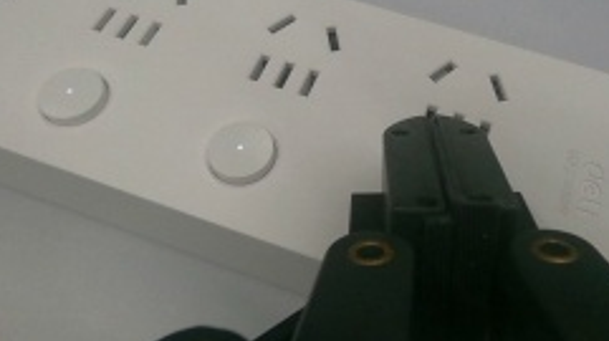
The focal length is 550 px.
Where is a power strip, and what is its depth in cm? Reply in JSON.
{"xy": [160, 87], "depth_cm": 12.6}
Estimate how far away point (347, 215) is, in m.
0.11
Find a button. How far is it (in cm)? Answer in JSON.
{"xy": [243, 150], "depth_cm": 11.7}
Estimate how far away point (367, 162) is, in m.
0.12
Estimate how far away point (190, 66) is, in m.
0.13
